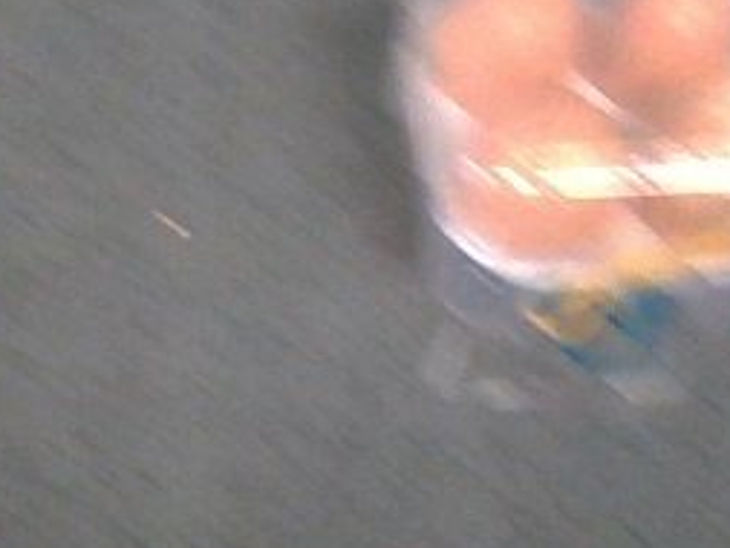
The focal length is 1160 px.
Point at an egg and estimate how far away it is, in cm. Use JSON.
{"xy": [509, 33], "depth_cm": 29.8}
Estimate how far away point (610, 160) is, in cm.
27.8
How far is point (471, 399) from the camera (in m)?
0.300
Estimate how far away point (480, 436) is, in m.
0.294
